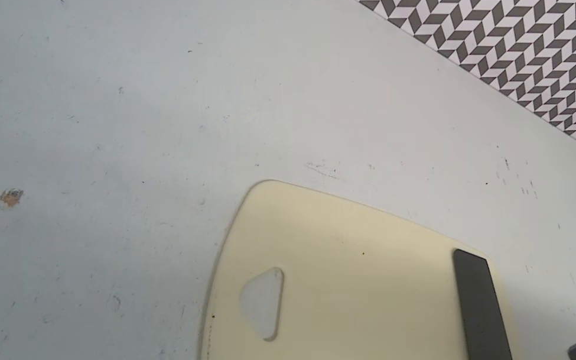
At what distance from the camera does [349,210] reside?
14.51 inches

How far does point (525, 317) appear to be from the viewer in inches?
16.55

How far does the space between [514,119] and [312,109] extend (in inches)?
18.63

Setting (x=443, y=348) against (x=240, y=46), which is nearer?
(x=443, y=348)

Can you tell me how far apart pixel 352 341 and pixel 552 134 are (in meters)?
0.667

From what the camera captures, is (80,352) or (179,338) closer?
(80,352)

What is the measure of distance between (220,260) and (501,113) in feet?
1.915

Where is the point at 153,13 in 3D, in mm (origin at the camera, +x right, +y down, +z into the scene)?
(-115, -138, 369)

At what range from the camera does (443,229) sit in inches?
16.68

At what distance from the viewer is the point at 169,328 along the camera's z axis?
260 mm

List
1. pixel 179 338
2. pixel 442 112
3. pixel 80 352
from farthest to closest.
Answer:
pixel 442 112 → pixel 179 338 → pixel 80 352

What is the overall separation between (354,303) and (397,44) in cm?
39.9

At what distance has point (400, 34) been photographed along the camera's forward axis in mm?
600

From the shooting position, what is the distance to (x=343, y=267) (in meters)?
0.337

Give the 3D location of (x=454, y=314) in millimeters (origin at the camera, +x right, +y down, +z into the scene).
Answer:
(162, 122, 370)

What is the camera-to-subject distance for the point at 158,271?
272 millimetres

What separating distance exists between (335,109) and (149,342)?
27.2 centimetres

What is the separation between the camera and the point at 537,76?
64.6 cm

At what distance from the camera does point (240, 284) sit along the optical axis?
0.951ft

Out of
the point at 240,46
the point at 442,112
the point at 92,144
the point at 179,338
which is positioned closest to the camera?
the point at 179,338

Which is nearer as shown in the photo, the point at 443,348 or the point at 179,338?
the point at 179,338

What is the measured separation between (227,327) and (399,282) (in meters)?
0.161

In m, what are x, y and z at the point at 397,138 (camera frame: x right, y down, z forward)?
(0.136, -0.048, 0.464)
